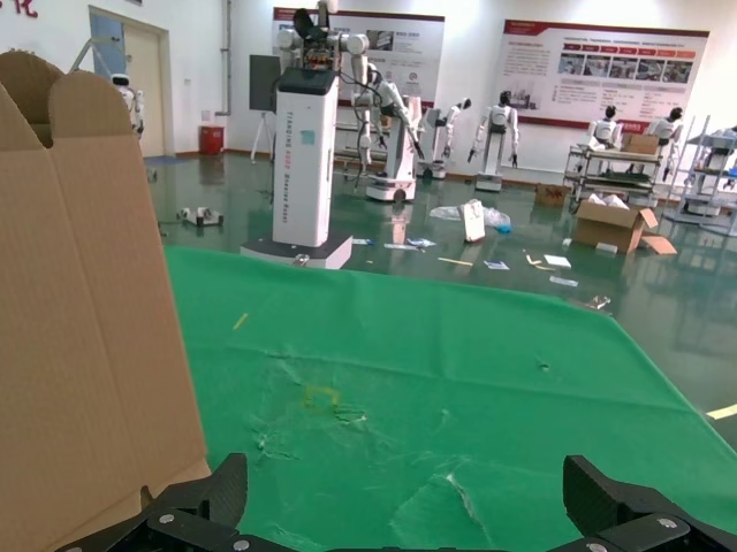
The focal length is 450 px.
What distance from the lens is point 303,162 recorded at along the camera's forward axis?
2.389 m

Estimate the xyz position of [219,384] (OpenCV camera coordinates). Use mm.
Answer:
(-158, 111, 470)

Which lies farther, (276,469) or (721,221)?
(721,221)

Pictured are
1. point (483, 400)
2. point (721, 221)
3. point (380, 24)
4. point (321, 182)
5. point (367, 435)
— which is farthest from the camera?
point (380, 24)

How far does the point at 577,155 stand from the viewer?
5700 millimetres

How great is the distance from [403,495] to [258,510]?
0.362 feet

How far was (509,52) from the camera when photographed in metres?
5.763

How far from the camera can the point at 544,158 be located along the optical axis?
603.9 centimetres

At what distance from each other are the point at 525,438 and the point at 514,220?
449.3 centimetres

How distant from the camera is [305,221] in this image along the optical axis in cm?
250.1

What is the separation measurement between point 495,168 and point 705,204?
7.738ft

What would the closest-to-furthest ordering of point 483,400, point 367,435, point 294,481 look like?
point 294,481 → point 367,435 → point 483,400

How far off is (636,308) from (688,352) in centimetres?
51.5

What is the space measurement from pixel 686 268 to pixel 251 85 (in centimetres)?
545.5

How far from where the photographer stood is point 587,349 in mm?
620

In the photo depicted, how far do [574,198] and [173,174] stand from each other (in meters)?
4.628

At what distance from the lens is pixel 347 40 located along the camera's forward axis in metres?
2.494

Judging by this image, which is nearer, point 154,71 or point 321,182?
point 321,182

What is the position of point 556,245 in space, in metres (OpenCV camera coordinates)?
(1.604, -0.287, 3.886)

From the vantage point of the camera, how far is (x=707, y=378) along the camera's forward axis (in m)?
2.037

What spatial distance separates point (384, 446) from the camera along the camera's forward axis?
0.402 metres

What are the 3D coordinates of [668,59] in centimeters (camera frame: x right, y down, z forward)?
(363.4, -268.7, 544.8)

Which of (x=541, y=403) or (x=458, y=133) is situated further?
(x=458, y=133)
